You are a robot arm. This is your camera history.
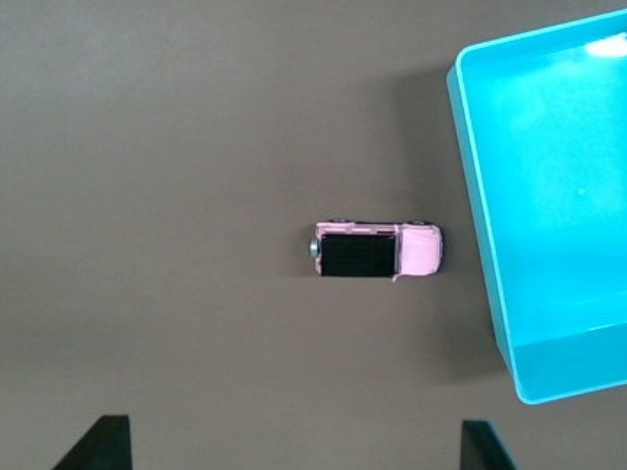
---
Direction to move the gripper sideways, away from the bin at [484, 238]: left.
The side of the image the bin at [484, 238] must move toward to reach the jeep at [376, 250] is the left.
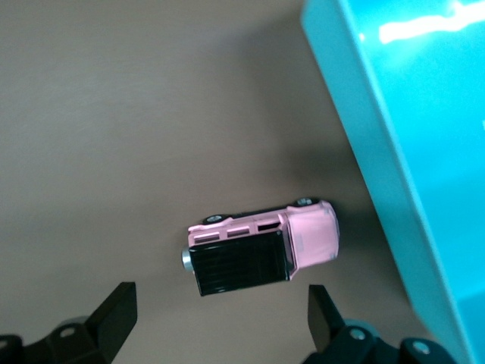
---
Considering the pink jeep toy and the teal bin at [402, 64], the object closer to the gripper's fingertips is the pink jeep toy.
